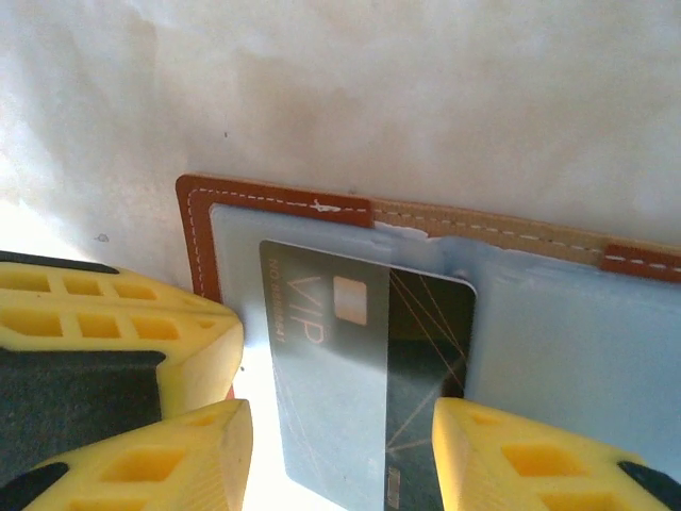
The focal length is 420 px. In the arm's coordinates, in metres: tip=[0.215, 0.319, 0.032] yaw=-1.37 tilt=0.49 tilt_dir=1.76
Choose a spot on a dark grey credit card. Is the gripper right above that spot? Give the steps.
Dark grey credit card: at (351, 361)
Going straight down, the gripper lands at: (366, 384)
Error right in the picture ~ -0.004 m
Error up in the picture ~ 0.005 m
Picture right, in the arm's axes = (cos(yaw), sin(yaw)) = (cos(-1.37), sin(-1.37)) = (0.199, -0.980)
Picture up, in the arm's axes = (-sin(yaw), cos(yaw)) = (0.980, 0.199)
Move = error right * picture right + error up * picture up = -0.004 * (0.199, -0.980) + 0.005 * (0.980, 0.199) = (0.004, 0.005) m
New position = tip + move = (0.215, 0.319) + (0.004, 0.005) = (0.219, 0.324) m
Length of the move = sqrt(0.004**2 + 0.005**2) = 0.006 m
Lined up (within 0.02 m)? 0.006 < 0.02, so yes
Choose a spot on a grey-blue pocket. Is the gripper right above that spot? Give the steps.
Grey-blue pocket: at (553, 340)
Going straight down, the gripper lands at: (366, 384)
Error right in the picture ~ 0.038 m
Error up in the picture ~ 0.025 m
Picture right, in the arm's axes = (cos(yaw), sin(yaw)) = (cos(-1.37), sin(-1.37)) = (0.199, -0.980)
Picture up, in the arm's axes = (-sin(yaw), cos(yaw)) = (0.980, 0.199)
Move = error right * picture right + error up * picture up = 0.038 * (0.199, -0.980) + 0.025 * (0.980, 0.199) = (0.032, -0.032) m
New position = tip + move = (0.215, 0.319) + (0.032, -0.032) = (0.247, 0.287) m
Length of the move = sqrt(0.032**2 + (-0.032)**2) = 0.045 m
Lined up (within 0.02 m)? 0.045 >= 0.02, so no
